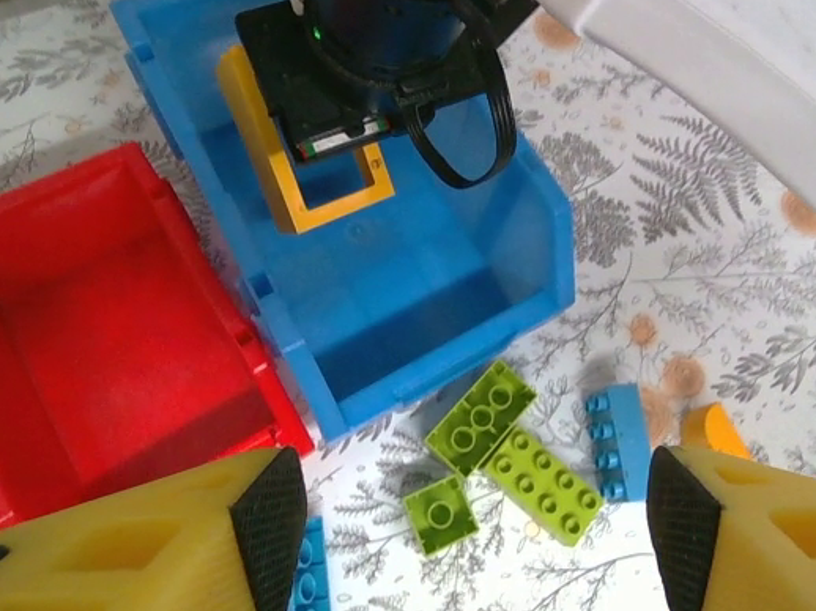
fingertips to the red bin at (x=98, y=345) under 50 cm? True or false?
True
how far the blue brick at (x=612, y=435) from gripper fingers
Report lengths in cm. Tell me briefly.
Something like 27.5 cm.
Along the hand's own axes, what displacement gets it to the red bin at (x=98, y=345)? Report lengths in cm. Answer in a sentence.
The TCP reaches the red bin at (x=98, y=345) after a tool-frame translation of 20.9 cm to the left, 12.6 cm down and 21.5 cm forward.
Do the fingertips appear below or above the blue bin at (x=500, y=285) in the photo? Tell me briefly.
In the photo, the fingertips are below the blue bin at (x=500, y=285).
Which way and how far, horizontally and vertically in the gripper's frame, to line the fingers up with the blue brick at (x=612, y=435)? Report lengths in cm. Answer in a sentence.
The gripper should go 8.0 cm to the right and 17.3 cm down.
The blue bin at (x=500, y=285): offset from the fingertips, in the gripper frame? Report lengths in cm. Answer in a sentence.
Measured from the fingertips in the gripper's frame, the blue bin at (x=500, y=285) lies 1.9 cm to the right, 12.0 cm down and 27.6 cm forward.
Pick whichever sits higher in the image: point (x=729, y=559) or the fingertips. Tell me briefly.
The fingertips are higher in the image.
